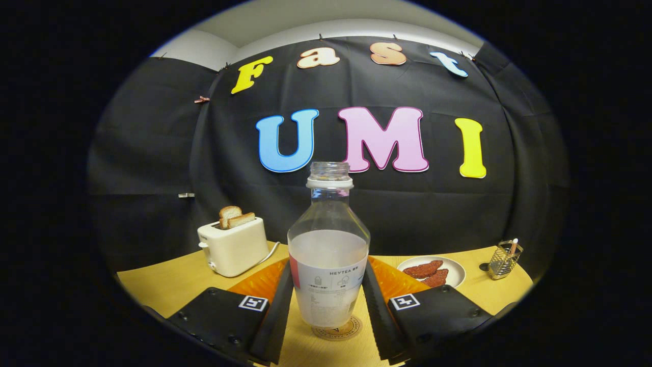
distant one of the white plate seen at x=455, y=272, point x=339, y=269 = white plate seen at x=455, y=272
